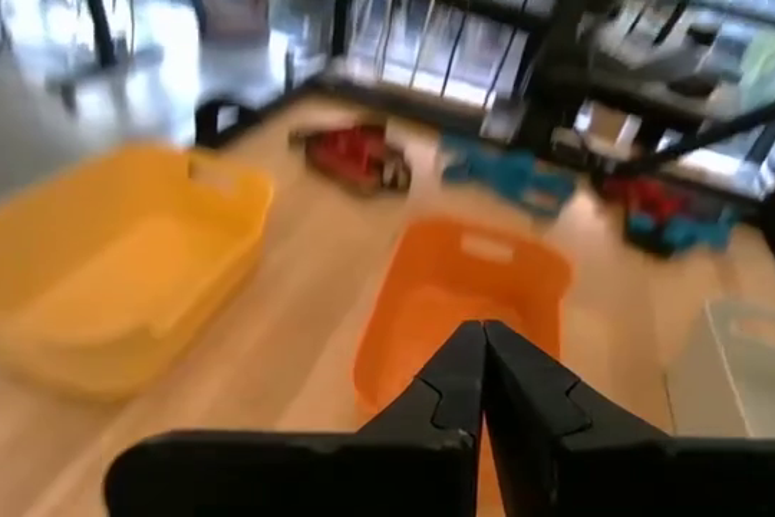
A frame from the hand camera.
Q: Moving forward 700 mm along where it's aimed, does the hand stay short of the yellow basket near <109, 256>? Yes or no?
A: no
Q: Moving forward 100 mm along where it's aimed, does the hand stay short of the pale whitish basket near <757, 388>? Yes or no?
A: yes
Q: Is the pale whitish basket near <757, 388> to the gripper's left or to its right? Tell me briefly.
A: Right, no doubt.
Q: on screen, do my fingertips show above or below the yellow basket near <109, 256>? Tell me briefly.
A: The fingertips appear below the yellow basket near <109, 256> in the image.
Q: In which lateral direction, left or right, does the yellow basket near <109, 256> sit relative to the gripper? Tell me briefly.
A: Left for the yellow basket near <109, 256>.
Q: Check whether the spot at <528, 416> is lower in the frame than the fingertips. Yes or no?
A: Yes.
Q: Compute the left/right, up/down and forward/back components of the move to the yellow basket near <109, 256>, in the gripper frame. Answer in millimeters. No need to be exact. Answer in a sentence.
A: Move 278 mm left, 71 mm down and 267 mm forward.
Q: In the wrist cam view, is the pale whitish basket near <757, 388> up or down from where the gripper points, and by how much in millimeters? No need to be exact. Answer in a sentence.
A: Go 195 mm down.
